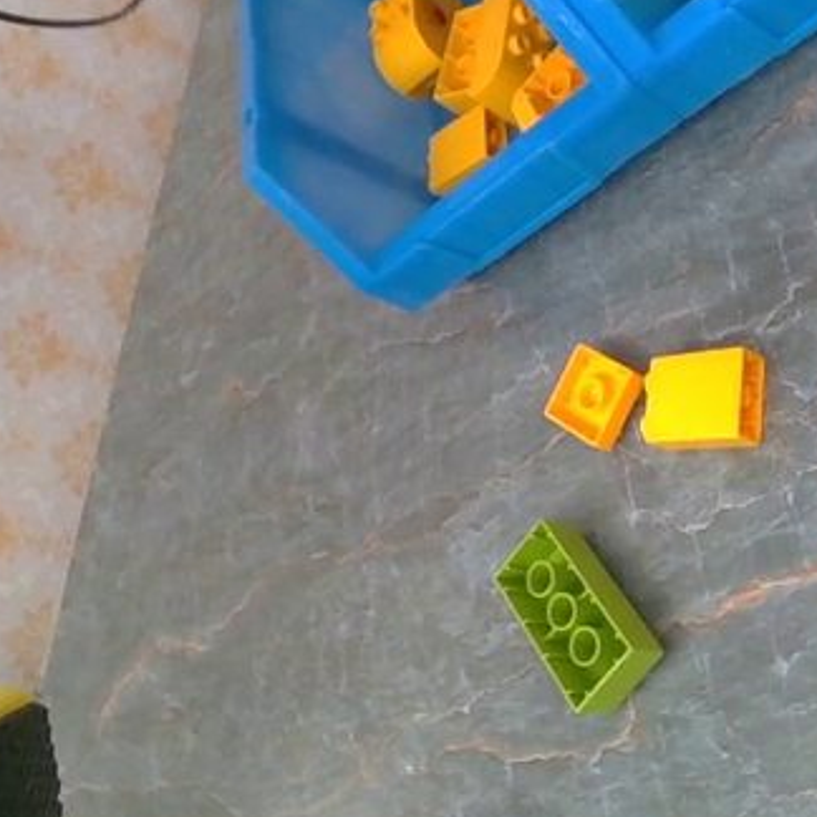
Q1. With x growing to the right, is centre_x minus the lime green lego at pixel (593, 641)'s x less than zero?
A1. yes

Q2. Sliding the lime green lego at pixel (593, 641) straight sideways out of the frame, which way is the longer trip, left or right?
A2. left

